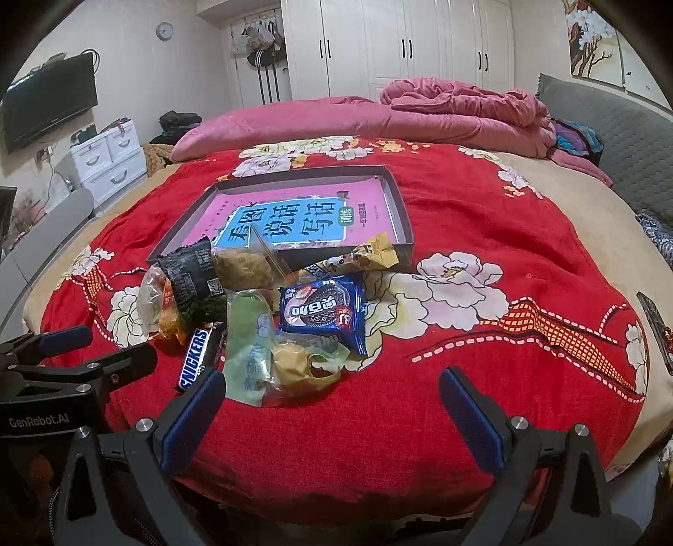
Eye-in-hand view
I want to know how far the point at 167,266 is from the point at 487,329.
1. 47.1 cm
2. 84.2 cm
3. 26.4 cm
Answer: 3
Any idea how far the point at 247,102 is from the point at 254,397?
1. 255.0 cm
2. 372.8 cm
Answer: 2
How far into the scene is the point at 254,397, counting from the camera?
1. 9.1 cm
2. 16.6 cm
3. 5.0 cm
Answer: 2
